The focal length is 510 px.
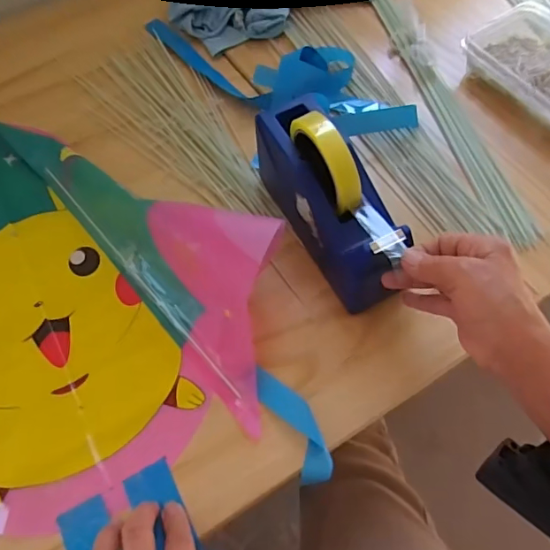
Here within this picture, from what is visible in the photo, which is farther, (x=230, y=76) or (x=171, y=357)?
(x=230, y=76)

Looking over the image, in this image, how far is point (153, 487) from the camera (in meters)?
0.430

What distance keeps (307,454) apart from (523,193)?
0.362 meters

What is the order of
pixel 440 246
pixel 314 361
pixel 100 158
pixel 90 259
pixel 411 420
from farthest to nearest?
pixel 411 420
pixel 100 158
pixel 90 259
pixel 314 361
pixel 440 246

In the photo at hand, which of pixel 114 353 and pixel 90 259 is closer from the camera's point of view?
pixel 114 353

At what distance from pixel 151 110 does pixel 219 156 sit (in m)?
0.125

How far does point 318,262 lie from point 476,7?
0.466 metres

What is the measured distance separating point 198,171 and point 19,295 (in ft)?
0.773

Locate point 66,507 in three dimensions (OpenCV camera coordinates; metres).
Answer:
(-0.175, 0.196, 0.425)

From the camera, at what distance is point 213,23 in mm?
687

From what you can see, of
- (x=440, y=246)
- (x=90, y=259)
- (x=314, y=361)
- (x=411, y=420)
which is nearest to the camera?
(x=440, y=246)

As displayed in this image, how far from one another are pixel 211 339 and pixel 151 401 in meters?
0.079

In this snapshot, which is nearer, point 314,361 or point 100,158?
point 314,361

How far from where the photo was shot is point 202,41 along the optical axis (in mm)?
690

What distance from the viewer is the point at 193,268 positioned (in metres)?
0.476

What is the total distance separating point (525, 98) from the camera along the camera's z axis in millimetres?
557

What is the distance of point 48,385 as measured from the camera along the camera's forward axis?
0.476 m

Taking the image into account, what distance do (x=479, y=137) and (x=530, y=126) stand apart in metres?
0.066

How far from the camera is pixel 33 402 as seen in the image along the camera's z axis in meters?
0.468

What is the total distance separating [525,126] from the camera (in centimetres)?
60.4

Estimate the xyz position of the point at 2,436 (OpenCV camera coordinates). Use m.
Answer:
(-0.247, 0.146, 0.458)

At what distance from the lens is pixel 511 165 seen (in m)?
0.567

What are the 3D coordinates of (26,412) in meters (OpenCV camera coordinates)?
(-0.229, 0.126, 0.465)
